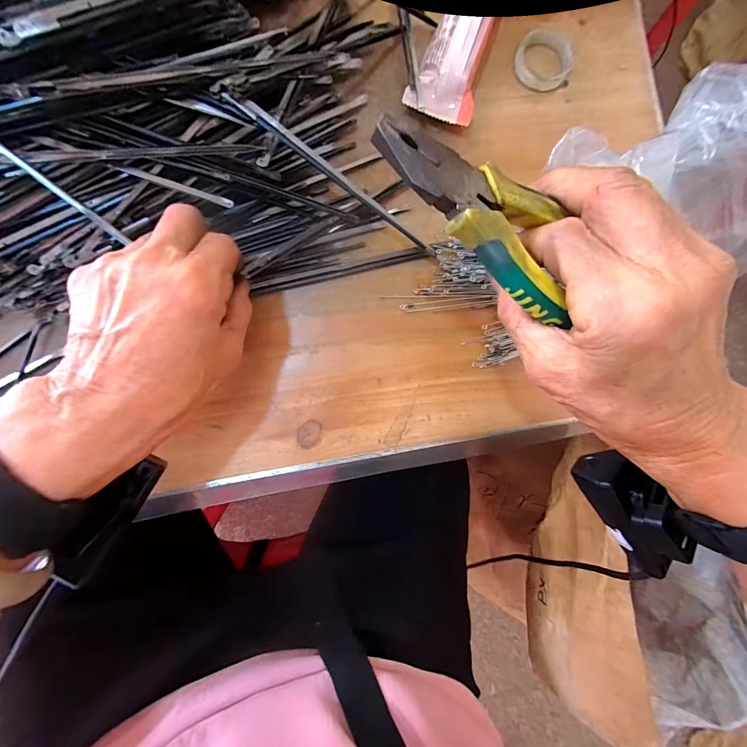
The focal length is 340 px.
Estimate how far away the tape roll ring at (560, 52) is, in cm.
28.5
